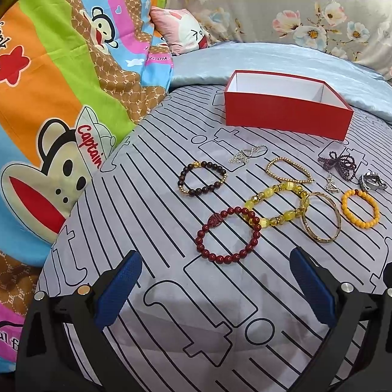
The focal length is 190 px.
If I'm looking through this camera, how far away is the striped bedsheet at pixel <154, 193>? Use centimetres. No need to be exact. Approx. 24 cm.
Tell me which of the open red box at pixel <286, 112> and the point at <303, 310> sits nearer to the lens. The point at <303, 310>.
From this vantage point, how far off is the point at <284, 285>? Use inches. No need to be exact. Approx. 6 in.
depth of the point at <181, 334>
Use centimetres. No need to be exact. Approx. 13 cm.
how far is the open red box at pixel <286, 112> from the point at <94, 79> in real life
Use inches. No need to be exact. Approx. 16 in.
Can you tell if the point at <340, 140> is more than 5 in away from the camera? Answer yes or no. Yes.
